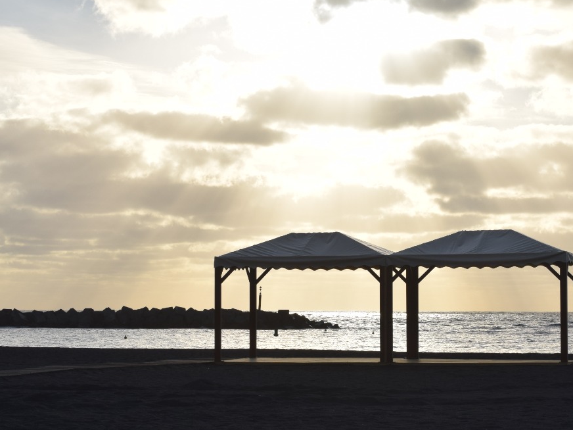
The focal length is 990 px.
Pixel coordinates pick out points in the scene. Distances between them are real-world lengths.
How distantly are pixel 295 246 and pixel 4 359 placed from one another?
9851 millimetres

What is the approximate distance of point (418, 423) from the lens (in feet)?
41.5

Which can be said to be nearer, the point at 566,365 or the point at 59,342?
the point at 566,365

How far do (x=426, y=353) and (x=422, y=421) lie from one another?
629 inches

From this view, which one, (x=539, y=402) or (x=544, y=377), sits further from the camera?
(x=544, y=377)

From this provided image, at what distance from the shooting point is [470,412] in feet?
45.9

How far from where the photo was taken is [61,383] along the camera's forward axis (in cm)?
1762

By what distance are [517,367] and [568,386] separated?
4518 mm

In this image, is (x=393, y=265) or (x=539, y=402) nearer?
(x=539, y=402)

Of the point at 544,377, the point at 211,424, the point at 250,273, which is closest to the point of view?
the point at 211,424

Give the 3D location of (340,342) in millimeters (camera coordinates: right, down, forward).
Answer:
(3260, 7735, 60350)

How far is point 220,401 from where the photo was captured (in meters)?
15.3

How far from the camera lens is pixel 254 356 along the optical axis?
25119mm

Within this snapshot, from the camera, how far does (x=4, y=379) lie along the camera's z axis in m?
18.2

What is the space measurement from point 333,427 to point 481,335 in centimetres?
5894

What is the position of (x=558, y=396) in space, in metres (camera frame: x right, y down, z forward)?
(4.50, 3.00, 16.40)

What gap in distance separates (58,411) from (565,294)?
1282cm

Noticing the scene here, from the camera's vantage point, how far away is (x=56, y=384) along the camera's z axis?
17322mm

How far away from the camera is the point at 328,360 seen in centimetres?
2477

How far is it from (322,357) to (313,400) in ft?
37.2

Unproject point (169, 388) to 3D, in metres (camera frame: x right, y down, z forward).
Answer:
(-2.01, 3.01, 17.22)

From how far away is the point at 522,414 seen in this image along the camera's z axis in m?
13.7

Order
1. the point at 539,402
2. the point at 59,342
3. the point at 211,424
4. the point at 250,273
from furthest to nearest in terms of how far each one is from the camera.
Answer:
the point at 59,342 → the point at 250,273 → the point at 539,402 → the point at 211,424
